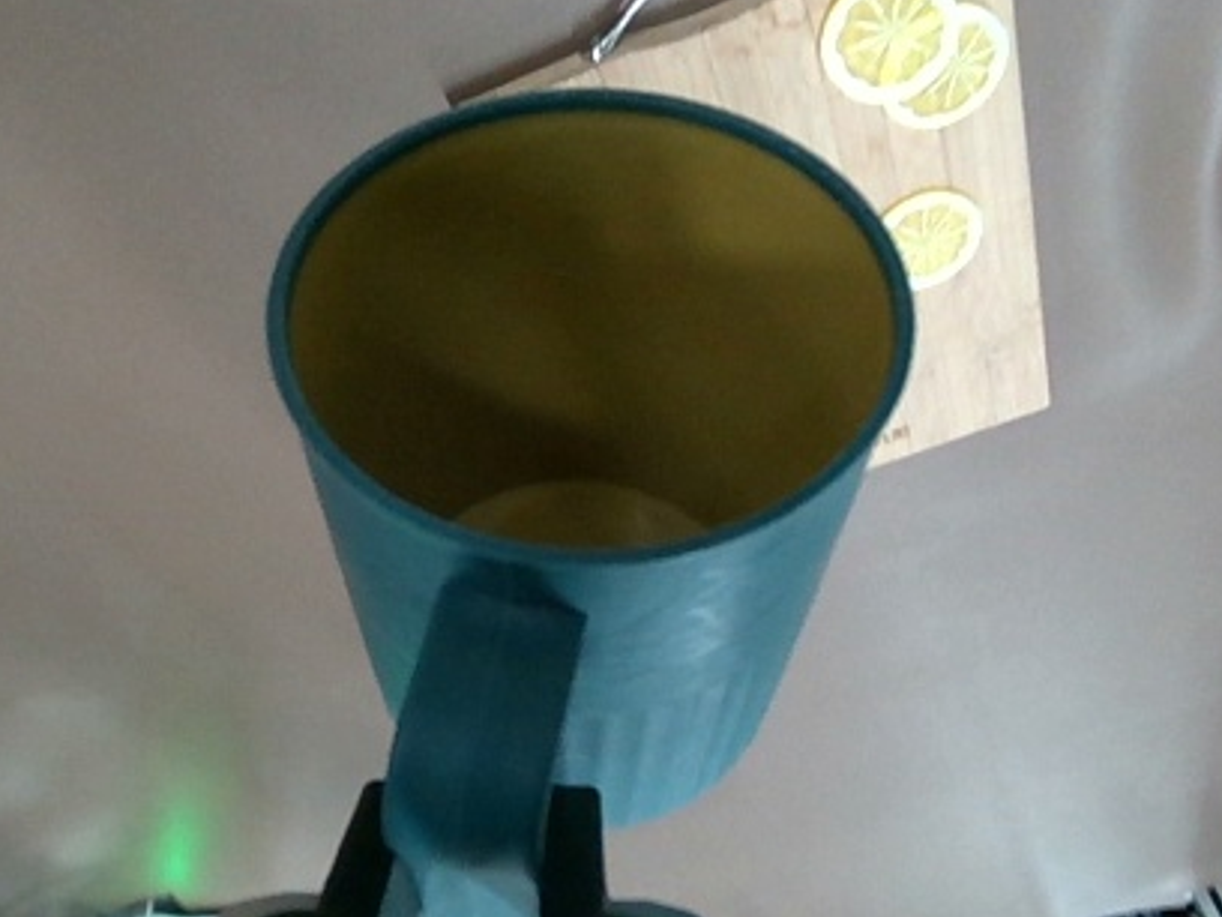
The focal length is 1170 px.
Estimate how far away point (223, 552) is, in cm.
71.5
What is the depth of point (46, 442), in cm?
62.8
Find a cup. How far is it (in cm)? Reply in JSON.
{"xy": [591, 334], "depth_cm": 19.7}
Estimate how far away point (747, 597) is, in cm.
13.9
